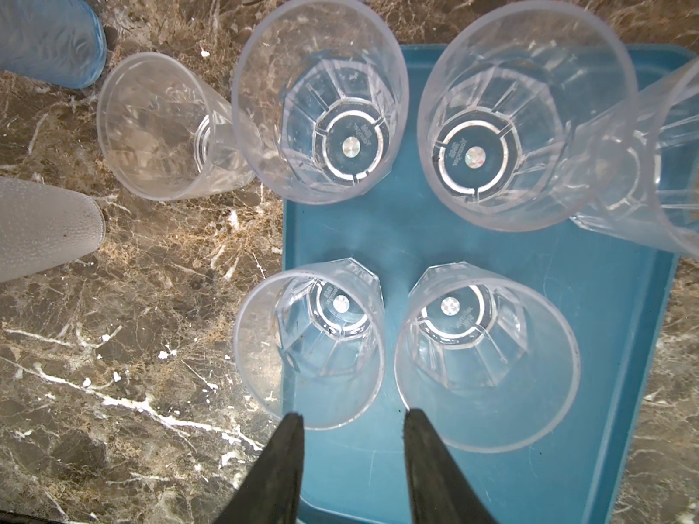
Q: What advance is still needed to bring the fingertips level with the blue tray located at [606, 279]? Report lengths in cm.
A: 12.0 cm
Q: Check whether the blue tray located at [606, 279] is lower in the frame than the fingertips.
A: no
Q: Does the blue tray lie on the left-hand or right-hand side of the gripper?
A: right
